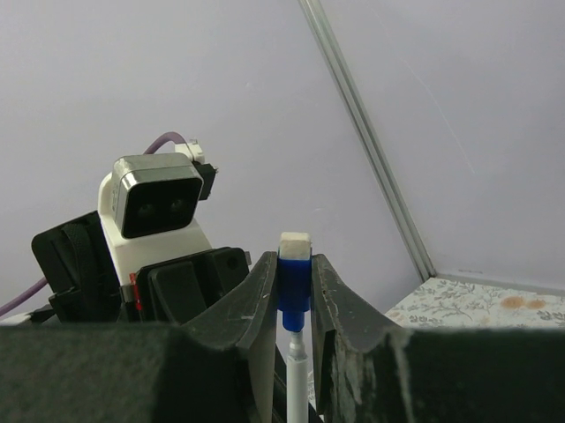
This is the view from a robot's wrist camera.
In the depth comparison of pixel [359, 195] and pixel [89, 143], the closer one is pixel [89, 143].
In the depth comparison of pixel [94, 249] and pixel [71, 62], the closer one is pixel [94, 249].
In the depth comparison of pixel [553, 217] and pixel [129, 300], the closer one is pixel [129, 300].
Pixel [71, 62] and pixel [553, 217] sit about 0.863m from each other.
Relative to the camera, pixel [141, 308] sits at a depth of 0.200m.
